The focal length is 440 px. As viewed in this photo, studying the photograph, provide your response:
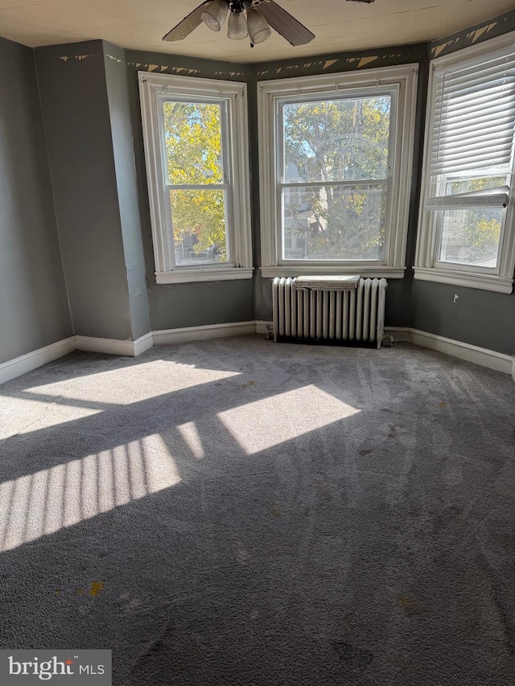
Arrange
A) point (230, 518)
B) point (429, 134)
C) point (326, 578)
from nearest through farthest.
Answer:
1. point (326, 578)
2. point (230, 518)
3. point (429, 134)

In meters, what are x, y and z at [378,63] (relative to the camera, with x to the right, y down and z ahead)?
(1.06, -2.45, 3.82)

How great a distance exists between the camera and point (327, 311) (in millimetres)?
4238

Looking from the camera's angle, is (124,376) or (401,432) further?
(124,376)

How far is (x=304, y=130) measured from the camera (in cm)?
416

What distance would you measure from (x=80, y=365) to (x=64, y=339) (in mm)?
449

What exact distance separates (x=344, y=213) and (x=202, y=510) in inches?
127

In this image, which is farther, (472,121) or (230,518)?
(472,121)

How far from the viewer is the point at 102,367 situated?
12.7ft

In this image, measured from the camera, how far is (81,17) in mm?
3014

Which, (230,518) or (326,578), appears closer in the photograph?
(326,578)

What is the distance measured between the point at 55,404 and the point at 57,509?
1.30 m

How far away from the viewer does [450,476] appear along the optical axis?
7.22 ft

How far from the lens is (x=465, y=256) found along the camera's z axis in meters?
3.77

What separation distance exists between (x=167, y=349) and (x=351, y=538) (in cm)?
294

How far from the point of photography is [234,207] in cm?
434

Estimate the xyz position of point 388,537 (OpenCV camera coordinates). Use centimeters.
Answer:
(54, 81, 181)

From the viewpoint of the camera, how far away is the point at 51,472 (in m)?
2.33

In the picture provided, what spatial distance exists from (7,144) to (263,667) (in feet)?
12.9

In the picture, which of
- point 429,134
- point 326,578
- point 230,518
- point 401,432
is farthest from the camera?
point 429,134

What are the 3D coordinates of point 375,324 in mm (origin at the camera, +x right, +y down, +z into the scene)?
(1120, -176, 4137)

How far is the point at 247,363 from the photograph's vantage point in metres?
3.89

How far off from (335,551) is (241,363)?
2299 millimetres
